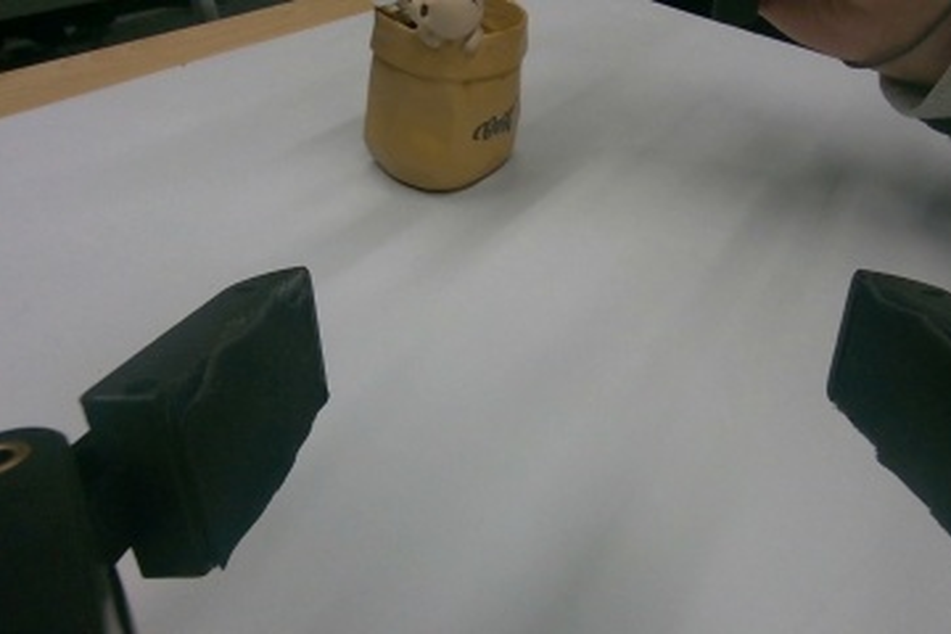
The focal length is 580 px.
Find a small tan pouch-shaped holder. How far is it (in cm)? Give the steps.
Pixel: (445, 91)
Opposite edges: (371, 86), (518, 99)
Span in pixels = sqrt((518 - 371)**2 + (99 - 86)**2) = 148 px
Real span ~ 7.3 cm
Distance from the camera = focal length * real span / span in pixels = 580 * 7.3 / 148 = 28.6 cm
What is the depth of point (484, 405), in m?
0.214
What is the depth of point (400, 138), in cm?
28.3
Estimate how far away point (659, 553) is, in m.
0.182
